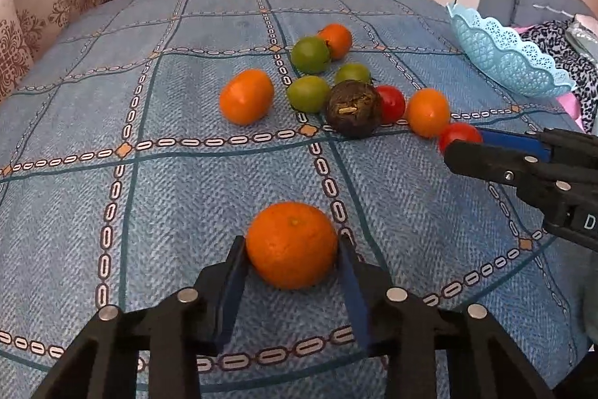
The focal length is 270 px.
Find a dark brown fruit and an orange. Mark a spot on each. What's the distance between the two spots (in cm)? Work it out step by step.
Dark brown fruit: at (353, 108), depth ≈ 16.7 cm
Orange: at (291, 239), depth ≈ 10.3 cm
Difference across the image ≈ 7.7 cm
Depth difference = 16.7 - 10.3 = 6.4 cm
Straight-line distance = sqrt(difference across the image^2 + depth difference^2) = sqrt(7.7^2 + 6.4^2) = 10.0 cm
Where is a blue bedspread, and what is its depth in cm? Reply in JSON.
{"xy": [110, 181], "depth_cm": 14.3}
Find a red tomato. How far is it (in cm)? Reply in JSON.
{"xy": [392, 100], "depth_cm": 18.6}
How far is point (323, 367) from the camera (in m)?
0.092
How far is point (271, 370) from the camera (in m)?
0.091
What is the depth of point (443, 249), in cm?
13.3
